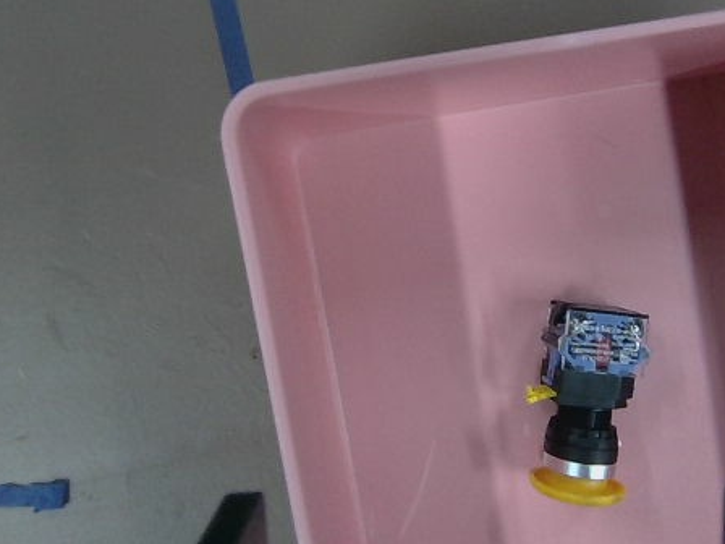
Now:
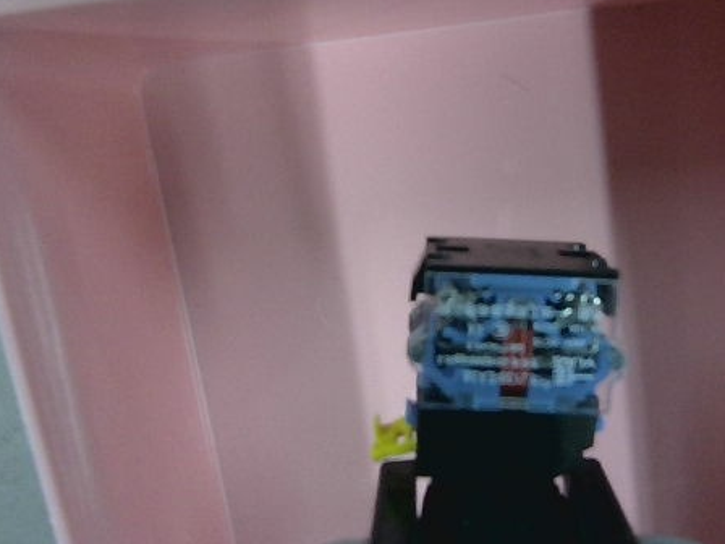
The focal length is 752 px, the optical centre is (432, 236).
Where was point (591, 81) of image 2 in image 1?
[668, 139]
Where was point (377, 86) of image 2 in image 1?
[494, 148]
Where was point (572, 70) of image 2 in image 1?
[652, 131]
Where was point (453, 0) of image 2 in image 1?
[578, 76]
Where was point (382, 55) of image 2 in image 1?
[498, 123]
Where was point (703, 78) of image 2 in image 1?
out of view
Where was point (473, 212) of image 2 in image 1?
[574, 251]
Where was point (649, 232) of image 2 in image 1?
[721, 263]
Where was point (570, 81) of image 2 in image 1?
[651, 140]
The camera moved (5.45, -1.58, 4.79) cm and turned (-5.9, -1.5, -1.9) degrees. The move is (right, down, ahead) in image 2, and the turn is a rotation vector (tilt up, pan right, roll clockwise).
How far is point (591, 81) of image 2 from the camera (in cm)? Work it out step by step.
Same point in image 1: (668, 139)
Lens distortion: small
With the camera's turn undone = (668, 139) rotated by (5.9, 1.5, 1.9) degrees = (699, 66)
Parallax in x = 699 - 591 = 108 px
Pixels from centre = 699 - 432 = 267 px
Depth = (focal length · move right - pixels from centre · move ahead) / parallax = (752 · 5.45 - 267 · 4.79) / 108 = (4098.4 - 1278.93) / 108 = 2819.47 / 108 = 26.1 cm
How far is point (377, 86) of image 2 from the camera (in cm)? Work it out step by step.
Same point in image 1: (494, 148)
Lens distortion: small
With the camera's turn undone = (494, 148) rotated by (5.9, 1.5, 1.9) degrees = (519, 70)
Parallax in x = 519 - 377 = 142 px
Pixels from centre = 519 - 432 = 87 px
Depth = (focal length · move right - pixels from centre · move ahead) / parallax = (752 · 5.45 - 87 · 4.79) / 142 = (4098.4 - 416.73) / 142 = 3681.67 / 142 = 25.9 cm
